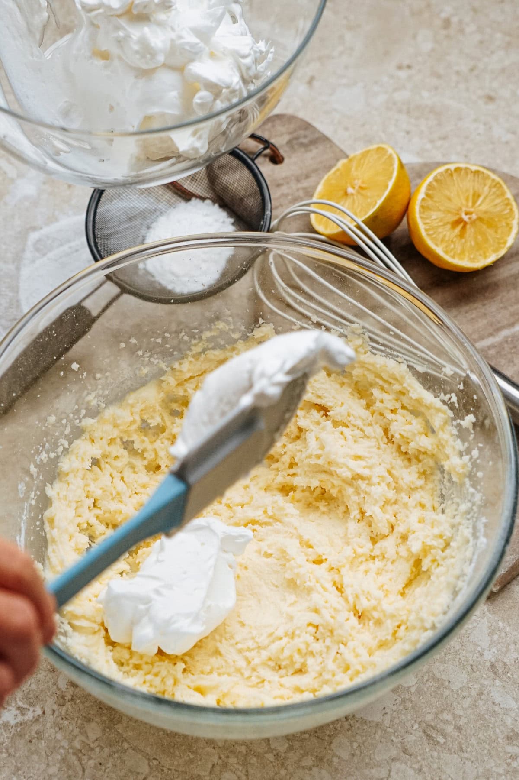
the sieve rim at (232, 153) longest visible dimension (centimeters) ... 12.2
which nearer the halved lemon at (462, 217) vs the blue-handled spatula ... blue-handled spatula
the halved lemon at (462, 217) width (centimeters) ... 6.6
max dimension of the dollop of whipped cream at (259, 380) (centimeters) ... 9.0
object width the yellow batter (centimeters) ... 20.0
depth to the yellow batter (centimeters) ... 61.6
